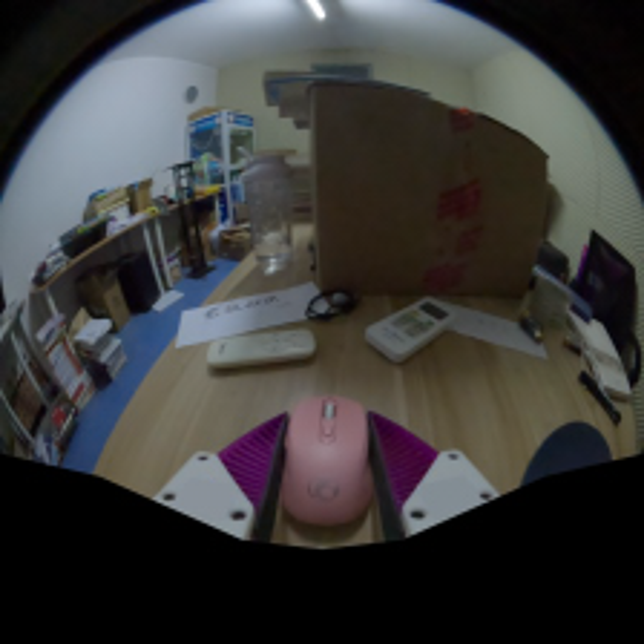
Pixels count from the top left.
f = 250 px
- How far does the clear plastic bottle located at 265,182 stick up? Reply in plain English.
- In this pose, the height of the clear plastic bottle located at 265,182 is 205 mm.
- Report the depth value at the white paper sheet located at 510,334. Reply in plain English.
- The distance between the lens and the white paper sheet located at 510,334 is 291 mm.
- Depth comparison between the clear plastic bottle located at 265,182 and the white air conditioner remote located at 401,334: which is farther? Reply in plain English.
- Between the clear plastic bottle located at 265,182 and the white air conditioner remote located at 401,334, the more distant from the lens is the clear plastic bottle.
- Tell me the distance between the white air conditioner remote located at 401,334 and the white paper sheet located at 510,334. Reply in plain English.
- The estimated distance from the white paper sheet located at 510,334 to the white air conditioner remote located at 401,334 is 188 mm.
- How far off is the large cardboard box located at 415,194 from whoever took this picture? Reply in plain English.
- Looking through the camera, the large cardboard box located at 415,194 is about 284 mm away.
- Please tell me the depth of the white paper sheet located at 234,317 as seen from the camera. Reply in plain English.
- The distance between the lens and the white paper sheet located at 234,317 is 339 mm.
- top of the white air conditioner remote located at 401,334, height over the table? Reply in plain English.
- The top of the white air conditioner remote located at 401,334 is 18 mm above the table.
